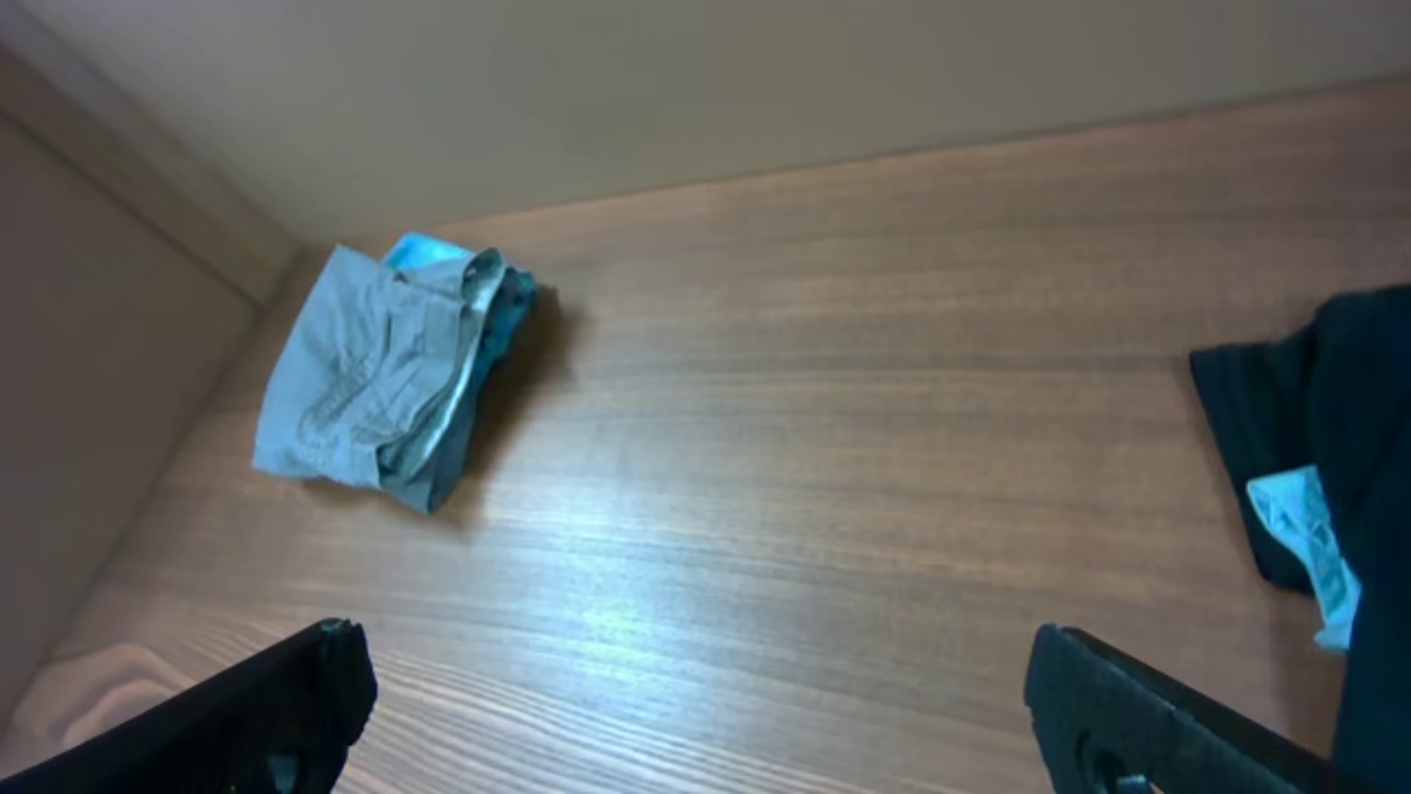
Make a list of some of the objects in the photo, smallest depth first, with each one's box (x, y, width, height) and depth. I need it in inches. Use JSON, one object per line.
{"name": "black cloth", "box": [1191, 287, 220, 505], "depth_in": 15.3}
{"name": "gray folded cloth", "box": [254, 247, 253, 243], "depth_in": 26.6}

